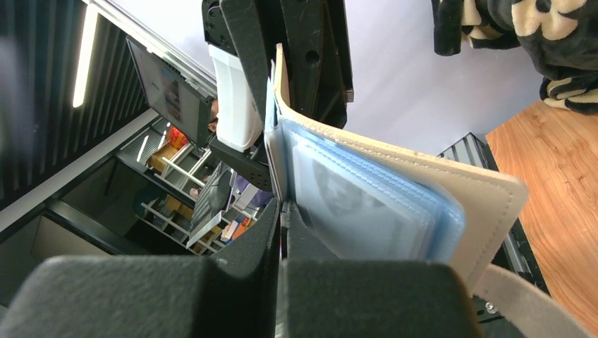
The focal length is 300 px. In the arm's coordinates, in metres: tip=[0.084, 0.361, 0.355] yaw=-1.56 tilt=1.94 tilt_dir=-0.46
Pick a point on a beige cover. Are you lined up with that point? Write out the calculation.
Beige cover: at (491, 193)
Where the gripper would land, going straight down: below the picture
Gap right in the picture ≈ 0.062 m
Gap up in the picture ≈ -0.055 m, ignoring height (the point only appears above the landing spot because of the viewpoint)
Picture right, in the arm's axes = (cos(yaw), sin(yaw)) = (cos(-1.56), sin(-1.56)) = (0.011, -1.000)
Picture up, in the arm's axes = (-sin(yaw), cos(yaw)) = (1.000, 0.011)
Move = gap right × picture right + gap up × picture up = 0.062 × (0.011, -1.000) + (-0.055) × (1.000, 0.011) = (-0.054, -0.063) m
New position = tip + move = (0.084, 0.361) + (-0.054, -0.063) = (0.030, 0.298) m
Distance to move = √((-0.054)² + (-0.063)²) = 0.083 m
Lined up (within 0.02 m)? 0.083 ≥ 0.02, so no
